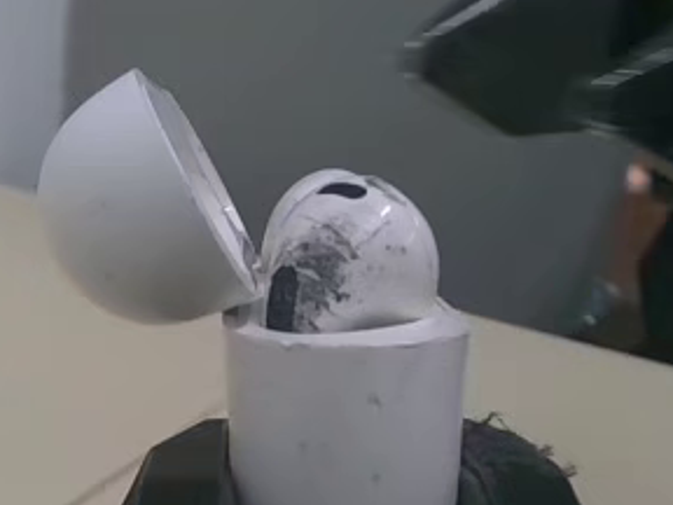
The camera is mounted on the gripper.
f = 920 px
how far away is the earbud case near (347, 475) from the camera in this shot
(Unit: mm)
Answer:
about 72 millimetres
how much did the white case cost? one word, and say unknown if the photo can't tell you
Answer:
unknown
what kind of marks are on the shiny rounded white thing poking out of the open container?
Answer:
dark, smudgy scuff marks
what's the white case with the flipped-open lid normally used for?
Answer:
it's normally used to store and charge wireless earbuds.
